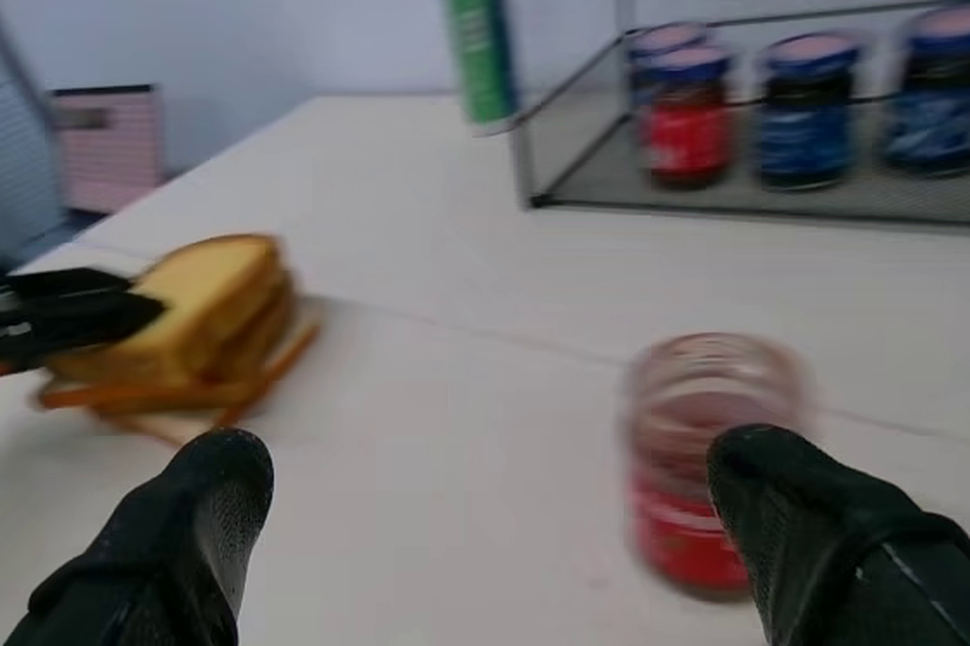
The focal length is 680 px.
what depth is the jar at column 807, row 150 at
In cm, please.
41.5
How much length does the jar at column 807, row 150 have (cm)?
9.0
